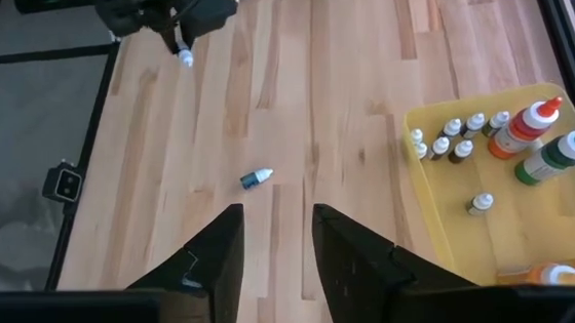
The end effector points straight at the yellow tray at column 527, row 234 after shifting 32.5 cm to the right and 16.6 cm down.
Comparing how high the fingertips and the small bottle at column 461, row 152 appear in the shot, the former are lower.
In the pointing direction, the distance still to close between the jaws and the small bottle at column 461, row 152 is 30.7 cm.
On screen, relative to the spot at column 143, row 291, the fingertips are higher.
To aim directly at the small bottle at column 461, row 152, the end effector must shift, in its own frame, down.
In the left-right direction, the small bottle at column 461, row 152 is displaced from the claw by 25.6 cm to the right.
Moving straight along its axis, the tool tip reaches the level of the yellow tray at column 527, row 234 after 25.4 cm.
